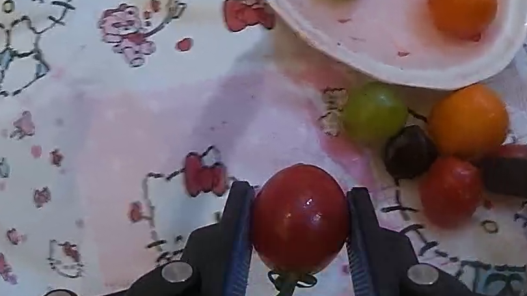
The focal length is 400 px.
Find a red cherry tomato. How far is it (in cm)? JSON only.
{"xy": [299, 217], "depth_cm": 10.4}
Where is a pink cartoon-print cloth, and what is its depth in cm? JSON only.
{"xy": [68, 43], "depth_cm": 18.3}
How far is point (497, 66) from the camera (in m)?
0.210
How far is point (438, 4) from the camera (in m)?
0.223
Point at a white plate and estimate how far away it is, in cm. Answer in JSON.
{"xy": [406, 42], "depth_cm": 23.0}
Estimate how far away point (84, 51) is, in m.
0.180
